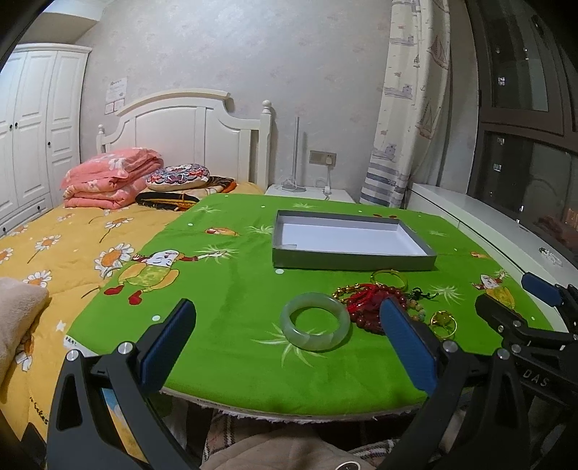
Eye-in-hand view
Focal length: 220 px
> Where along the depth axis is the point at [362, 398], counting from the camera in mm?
152
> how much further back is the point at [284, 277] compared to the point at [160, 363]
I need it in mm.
248
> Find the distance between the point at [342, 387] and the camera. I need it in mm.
164
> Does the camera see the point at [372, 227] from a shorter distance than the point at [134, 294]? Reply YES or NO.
NO
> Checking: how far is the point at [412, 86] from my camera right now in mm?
842
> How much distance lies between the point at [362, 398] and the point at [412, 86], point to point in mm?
1311
